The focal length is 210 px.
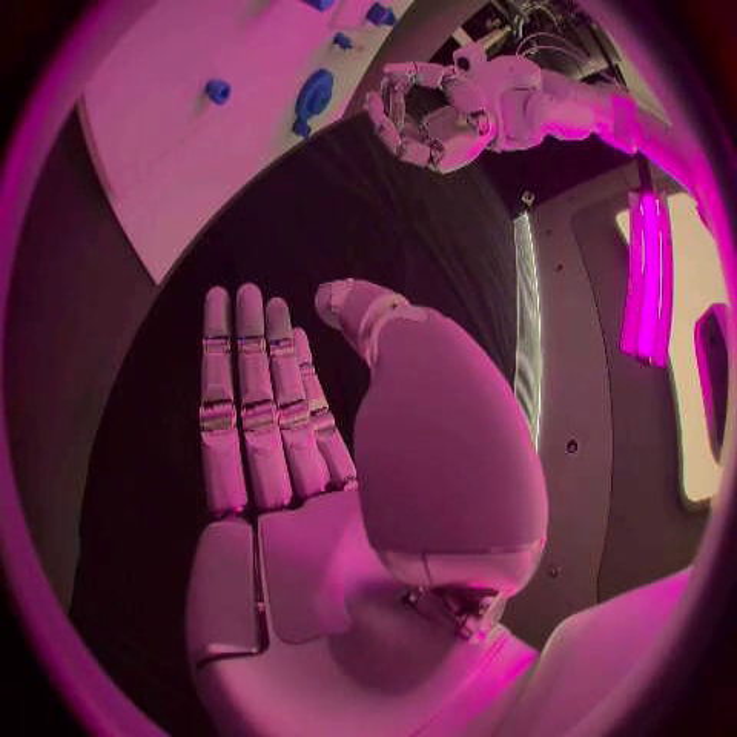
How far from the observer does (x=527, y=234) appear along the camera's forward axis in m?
1.76

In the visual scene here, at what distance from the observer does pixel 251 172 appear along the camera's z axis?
187 mm

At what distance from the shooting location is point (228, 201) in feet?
0.59

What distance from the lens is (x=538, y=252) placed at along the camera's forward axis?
5.294 feet

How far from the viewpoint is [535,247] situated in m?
1.66
